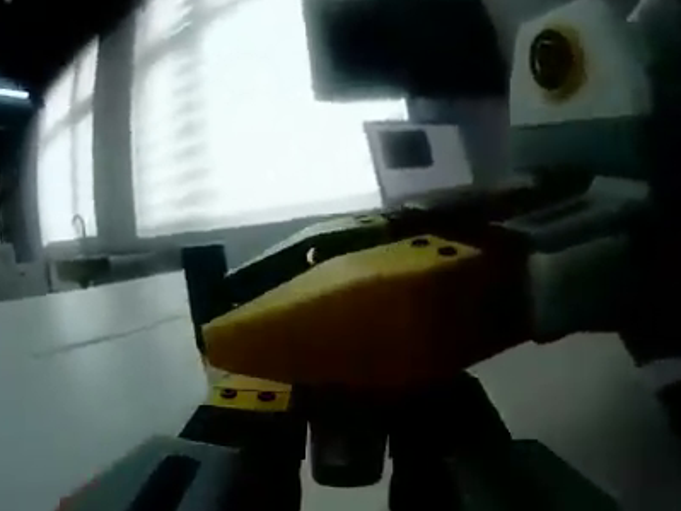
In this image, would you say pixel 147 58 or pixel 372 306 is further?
pixel 147 58

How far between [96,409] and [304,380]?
10.63 inches

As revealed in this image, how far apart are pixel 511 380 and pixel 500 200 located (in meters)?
0.167

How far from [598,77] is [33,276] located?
2965mm

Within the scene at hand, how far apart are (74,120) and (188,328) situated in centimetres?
315.6

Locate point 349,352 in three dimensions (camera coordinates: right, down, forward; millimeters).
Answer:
(2, 18, 67)

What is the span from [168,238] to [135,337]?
1638 millimetres

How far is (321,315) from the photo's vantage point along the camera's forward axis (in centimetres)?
6.6

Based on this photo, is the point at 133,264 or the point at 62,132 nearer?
the point at 133,264

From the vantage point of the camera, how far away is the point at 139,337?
1.446 ft

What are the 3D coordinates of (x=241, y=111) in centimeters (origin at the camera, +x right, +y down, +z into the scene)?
(-46.7, -66.2, 155.7)

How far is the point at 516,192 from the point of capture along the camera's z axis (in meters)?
0.120

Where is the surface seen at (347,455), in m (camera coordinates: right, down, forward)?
(0.002, 0.054, 0.087)

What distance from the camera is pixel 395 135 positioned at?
966 mm

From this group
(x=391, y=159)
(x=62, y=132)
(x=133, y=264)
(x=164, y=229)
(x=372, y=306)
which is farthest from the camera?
(x=62, y=132)

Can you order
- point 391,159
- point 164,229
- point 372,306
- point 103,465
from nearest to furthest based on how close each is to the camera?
1. point 372,306
2. point 103,465
3. point 391,159
4. point 164,229

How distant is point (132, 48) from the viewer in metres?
1.943

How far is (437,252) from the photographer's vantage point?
0.244 ft

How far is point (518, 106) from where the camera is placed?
0.130 metres

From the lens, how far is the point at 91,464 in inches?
6.12

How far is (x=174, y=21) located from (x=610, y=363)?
8.067 feet

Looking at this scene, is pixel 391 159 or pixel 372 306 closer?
pixel 372 306

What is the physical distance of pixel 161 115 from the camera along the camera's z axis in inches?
72.09
